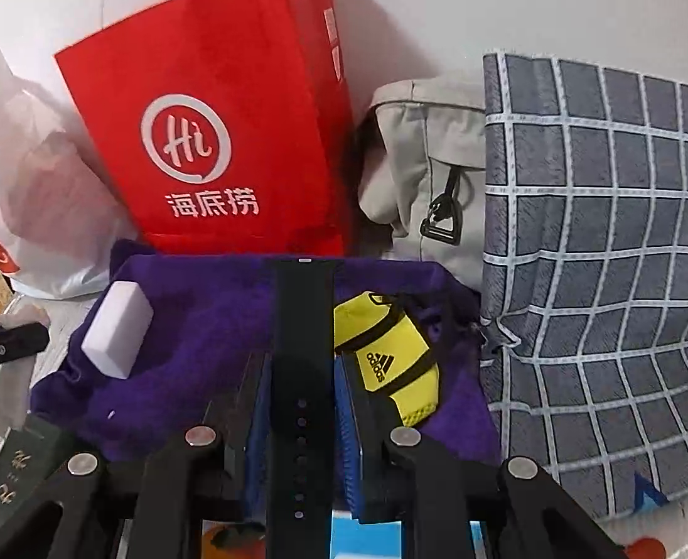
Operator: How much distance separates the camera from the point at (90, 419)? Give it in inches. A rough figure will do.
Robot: 11 in
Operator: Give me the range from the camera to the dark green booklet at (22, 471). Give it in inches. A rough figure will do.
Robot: 7 in
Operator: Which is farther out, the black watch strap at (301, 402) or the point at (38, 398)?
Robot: the point at (38, 398)
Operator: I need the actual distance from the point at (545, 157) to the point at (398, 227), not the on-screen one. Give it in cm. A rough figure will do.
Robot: 17 cm
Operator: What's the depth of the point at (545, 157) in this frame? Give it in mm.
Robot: 201 mm
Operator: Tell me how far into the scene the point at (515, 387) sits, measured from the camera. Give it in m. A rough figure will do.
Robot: 0.23 m
